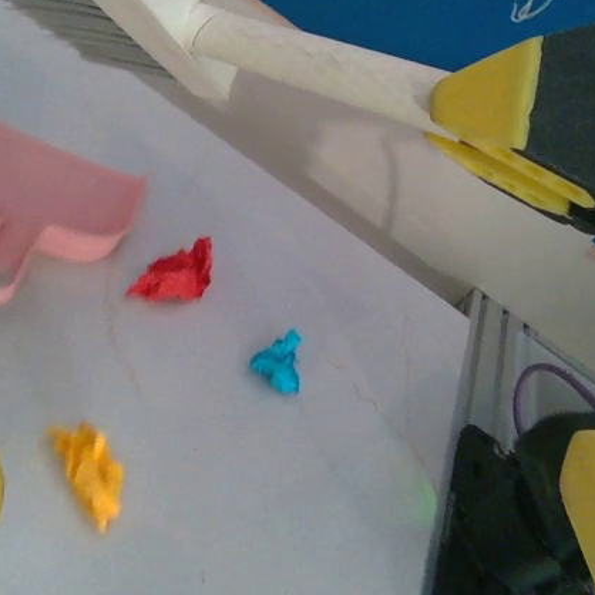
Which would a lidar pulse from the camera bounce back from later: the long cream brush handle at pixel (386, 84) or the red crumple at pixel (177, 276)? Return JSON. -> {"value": "the red crumple"}
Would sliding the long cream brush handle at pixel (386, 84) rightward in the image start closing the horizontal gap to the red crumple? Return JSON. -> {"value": "no"}
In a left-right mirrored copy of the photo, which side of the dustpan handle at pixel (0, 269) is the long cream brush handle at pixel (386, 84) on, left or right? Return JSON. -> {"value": "left"}
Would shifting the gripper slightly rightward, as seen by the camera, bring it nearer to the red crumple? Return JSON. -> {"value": "no"}
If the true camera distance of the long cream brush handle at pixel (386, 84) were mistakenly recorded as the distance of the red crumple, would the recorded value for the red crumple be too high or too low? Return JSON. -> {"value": "too low"}
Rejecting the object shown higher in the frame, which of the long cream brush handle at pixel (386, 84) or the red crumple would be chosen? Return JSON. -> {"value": "the red crumple"}
